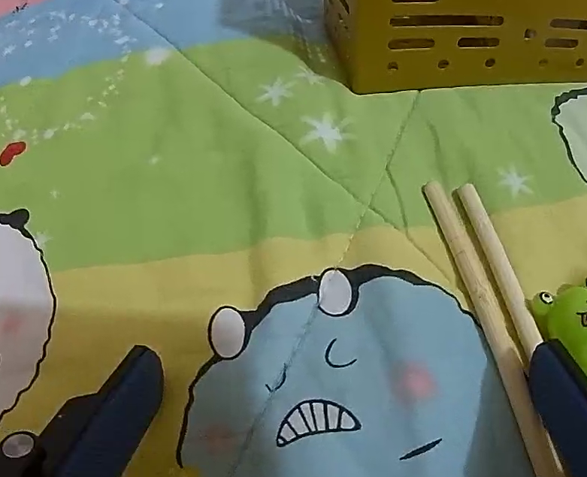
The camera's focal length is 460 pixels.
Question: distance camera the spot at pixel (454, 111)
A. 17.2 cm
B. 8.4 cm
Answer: A

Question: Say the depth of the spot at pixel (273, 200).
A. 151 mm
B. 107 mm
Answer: A

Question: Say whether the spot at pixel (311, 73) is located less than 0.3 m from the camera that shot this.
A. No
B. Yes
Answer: B

